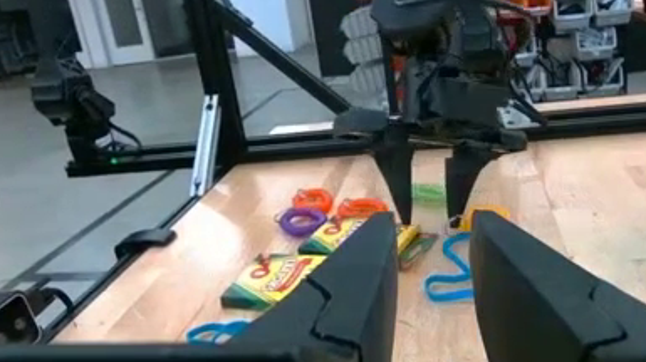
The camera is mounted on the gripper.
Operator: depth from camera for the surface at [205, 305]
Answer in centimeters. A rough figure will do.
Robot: 47 centimeters
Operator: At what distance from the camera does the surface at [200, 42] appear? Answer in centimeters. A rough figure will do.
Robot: 75 centimeters
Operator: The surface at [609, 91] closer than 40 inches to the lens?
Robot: no
